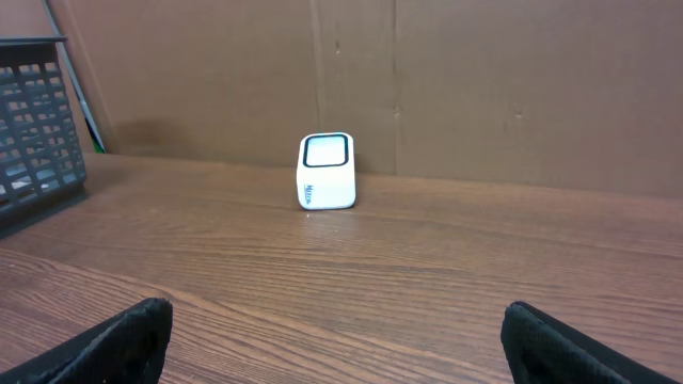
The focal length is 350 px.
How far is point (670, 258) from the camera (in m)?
0.38
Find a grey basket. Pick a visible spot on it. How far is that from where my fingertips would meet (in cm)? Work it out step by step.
Where the fingertips would meet: pixel (337, 317), depth ≈ 9.5 cm
Grey basket: pixel (41, 156), depth ≈ 56.1 cm
Ahead = object depth − fingertip depth = 56.1 − 9.5 = 46.6 cm
Right of the fingertips ≈ -48.7 cm
Down from the fingertips ≈ -9.1 cm
Distance = √(ahead² + right² + down²) = √(46.6² + (-48.7)² + (-9.1)²) = 68.0 cm
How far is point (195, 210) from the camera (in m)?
0.57
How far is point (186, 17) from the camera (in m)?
0.69
